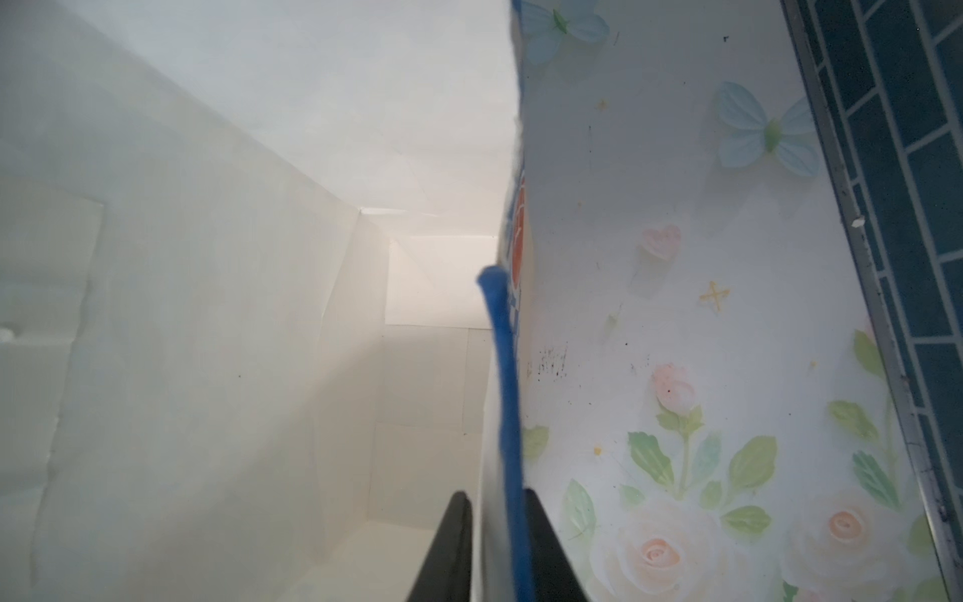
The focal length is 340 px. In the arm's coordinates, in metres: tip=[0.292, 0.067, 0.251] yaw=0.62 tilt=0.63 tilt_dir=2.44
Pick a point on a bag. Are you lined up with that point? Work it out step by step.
Bag: pixel (208, 313)
Spot straight below the gripper: (487, 504)
Gap right in the picture ≈ -0.160 m
Gap up in the picture ≈ 0.059 m
Picture right, in the arm's axes = (cos(yaw), sin(yaw)) = (cos(0.62), sin(0.62)) = (0.814, 0.581)
Picture up, in the arm's axes = (-sin(yaw), cos(yaw)) = (-0.581, 0.814)
Move = gap right × picture right + gap up × picture up = -0.160 × (0.814, 0.581) + 0.059 × (-0.581, 0.814) = (-0.165, -0.045) m
New position = tip + move = (0.292, 0.067) + (-0.165, -0.045) = (0.127, 0.022) m
Distance to move = √((-0.165)² + (-0.045)²) = 0.171 m
Lined up (within 0.02 m)? 0.171 ≥ 0.02, so no
